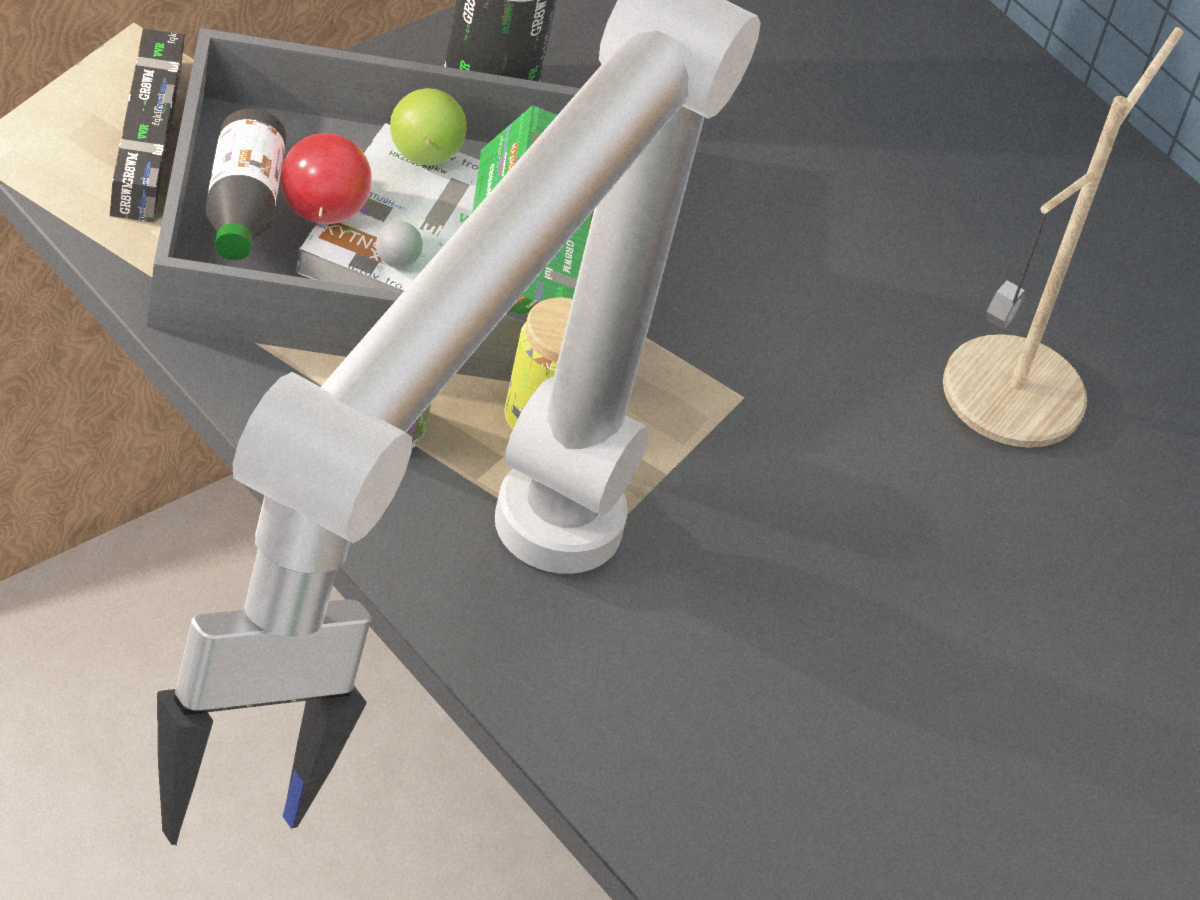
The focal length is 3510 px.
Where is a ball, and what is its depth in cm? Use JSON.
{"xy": [399, 244], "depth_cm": 297.1}
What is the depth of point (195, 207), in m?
3.05
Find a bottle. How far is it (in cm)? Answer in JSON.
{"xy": [245, 180], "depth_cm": 294.1}
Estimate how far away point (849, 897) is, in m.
2.67
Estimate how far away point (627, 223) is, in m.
2.59
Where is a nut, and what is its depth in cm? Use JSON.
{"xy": [1004, 305], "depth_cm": 286.5}
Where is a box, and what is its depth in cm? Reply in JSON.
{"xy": [147, 126], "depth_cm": 305.1}
